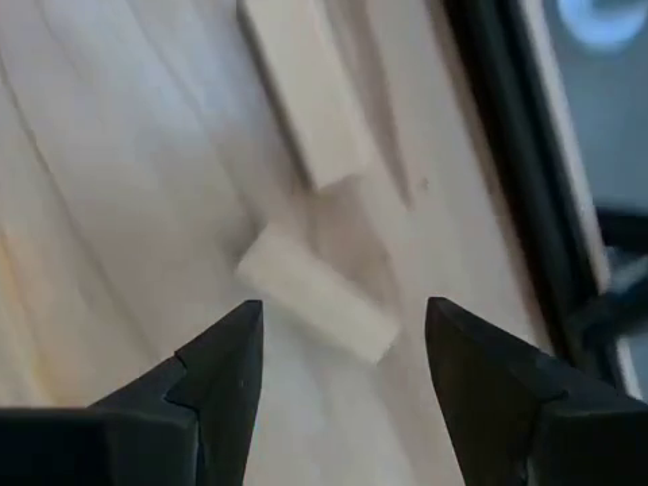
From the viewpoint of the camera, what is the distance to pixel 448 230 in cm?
20.8

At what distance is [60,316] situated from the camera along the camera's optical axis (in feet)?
0.539

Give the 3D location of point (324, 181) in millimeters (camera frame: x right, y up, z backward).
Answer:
(0, 26, -185)

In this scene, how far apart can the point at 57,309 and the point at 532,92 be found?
0.700ft

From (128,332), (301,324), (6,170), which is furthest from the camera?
(301,324)

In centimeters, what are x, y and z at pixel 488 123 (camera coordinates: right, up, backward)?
(7.4, 5.4, -20.3)

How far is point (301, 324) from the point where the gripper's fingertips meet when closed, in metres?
0.088

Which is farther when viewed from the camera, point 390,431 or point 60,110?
point 390,431

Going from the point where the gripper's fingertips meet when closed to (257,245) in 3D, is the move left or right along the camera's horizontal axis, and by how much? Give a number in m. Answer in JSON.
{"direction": "left", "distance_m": 0.031}

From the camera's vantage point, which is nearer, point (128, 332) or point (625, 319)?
point (128, 332)

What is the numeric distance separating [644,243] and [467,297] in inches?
3.92

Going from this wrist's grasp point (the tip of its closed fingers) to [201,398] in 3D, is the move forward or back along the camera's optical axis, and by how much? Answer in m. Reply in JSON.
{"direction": "back", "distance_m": 0.045}

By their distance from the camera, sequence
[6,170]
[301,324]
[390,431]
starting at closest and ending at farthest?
[6,170] → [301,324] → [390,431]

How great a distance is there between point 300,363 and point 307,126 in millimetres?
103

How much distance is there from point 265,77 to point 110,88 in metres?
0.058

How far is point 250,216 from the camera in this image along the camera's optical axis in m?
0.180

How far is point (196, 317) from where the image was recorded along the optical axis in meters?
0.180

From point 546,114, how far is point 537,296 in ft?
0.295

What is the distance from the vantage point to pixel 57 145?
15.6 centimetres

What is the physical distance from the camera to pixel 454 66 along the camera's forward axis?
0.196 meters

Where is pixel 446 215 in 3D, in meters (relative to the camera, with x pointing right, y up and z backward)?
(0.056, 0.013, -0.207)

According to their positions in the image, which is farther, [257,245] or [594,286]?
[594,286]

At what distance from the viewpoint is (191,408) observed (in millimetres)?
61

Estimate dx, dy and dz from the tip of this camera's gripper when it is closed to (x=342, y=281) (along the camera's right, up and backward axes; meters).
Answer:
(0.003, 0.003, -0.081)

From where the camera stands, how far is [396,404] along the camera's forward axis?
0.215 meters

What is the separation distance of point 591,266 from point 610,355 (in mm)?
44

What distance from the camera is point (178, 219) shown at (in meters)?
0.172
